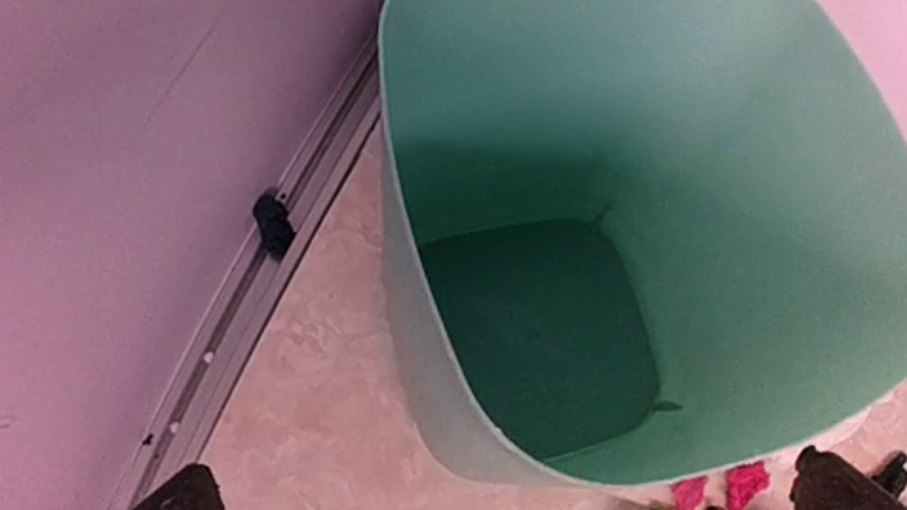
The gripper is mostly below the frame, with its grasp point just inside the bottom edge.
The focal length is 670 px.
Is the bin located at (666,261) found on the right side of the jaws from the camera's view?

Yep

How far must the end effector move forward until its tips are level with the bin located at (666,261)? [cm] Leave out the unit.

30.4

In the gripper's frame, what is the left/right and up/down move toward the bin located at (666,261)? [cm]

right by 11.0, then down by 15.8

